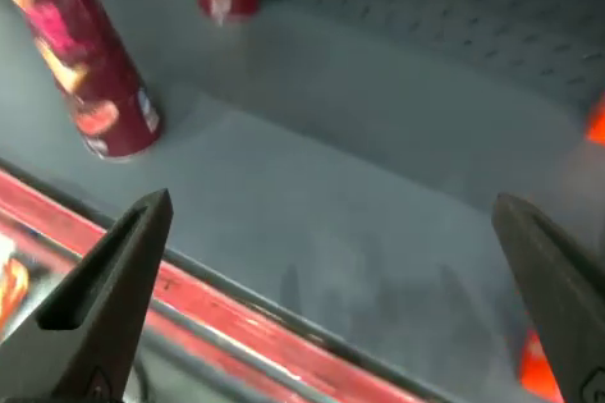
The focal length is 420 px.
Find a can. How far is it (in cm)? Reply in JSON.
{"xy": [111, 109], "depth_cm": 30.1}
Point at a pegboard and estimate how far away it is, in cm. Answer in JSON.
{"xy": [555, 37], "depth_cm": 33.6}
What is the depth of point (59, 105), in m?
0.374
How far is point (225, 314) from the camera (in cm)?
29.0
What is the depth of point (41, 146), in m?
0.350
